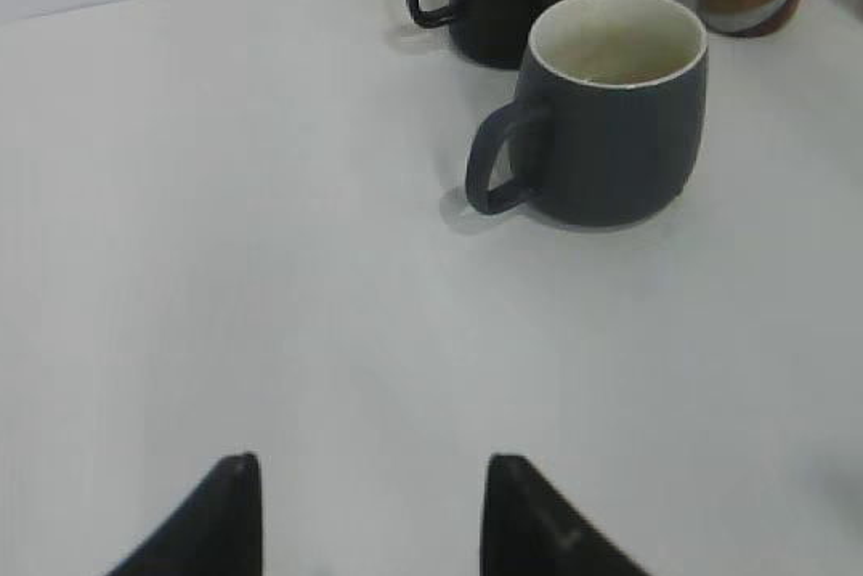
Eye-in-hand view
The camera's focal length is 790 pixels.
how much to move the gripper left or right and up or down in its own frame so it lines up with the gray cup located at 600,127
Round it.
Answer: 10 cm right; 2 cm up
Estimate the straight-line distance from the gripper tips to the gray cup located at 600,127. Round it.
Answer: 27 cm
